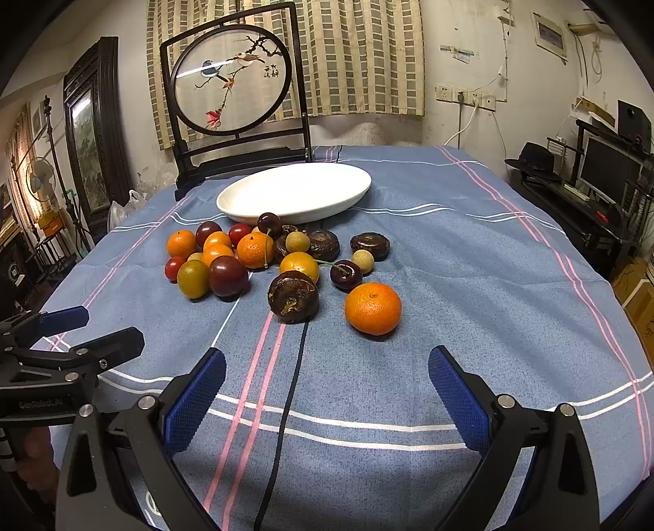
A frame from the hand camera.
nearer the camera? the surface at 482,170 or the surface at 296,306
the surface at 296,306
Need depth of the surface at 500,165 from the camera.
1.041 meters
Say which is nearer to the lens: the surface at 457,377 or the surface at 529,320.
the surface at 457,377
